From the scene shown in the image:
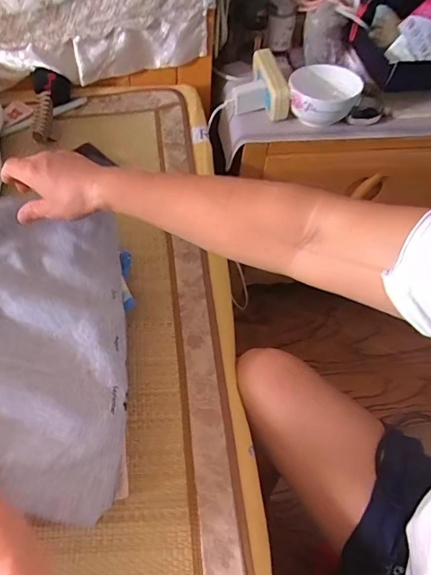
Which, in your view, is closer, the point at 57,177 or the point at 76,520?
the point at 76,520

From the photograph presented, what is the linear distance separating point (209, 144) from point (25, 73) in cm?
38.9

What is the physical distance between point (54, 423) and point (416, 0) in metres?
0.97

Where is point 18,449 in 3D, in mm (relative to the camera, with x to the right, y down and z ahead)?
(-193, 158, 353)

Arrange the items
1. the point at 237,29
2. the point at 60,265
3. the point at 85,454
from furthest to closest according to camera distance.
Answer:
the point at 237,29 → the point at 60,265 → the point at 85,454

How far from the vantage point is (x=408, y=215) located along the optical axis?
13.61 inches

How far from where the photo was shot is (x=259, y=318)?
1106 millimetres

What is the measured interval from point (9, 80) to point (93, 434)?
0.75m

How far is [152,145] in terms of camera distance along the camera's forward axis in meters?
0.76

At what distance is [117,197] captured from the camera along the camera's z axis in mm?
408

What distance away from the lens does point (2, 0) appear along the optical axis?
0.71m

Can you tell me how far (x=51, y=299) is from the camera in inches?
17.32

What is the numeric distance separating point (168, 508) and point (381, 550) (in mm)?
268

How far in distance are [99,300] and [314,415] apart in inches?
11.55

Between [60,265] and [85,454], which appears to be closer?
[85,454]

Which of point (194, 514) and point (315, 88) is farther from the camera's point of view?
point (315, 88)

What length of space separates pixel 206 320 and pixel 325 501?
27.2 centimetres

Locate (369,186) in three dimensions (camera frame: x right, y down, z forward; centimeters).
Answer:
(29.8, -19.1, 84.6)

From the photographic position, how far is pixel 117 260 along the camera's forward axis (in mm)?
538

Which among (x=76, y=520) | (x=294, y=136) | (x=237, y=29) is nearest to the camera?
(x=76, y=520)

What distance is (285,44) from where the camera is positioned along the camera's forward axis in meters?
0.98

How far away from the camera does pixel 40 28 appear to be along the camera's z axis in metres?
0.74

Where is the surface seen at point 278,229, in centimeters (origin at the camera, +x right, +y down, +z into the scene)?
(5.7, -5.2, 39.4)
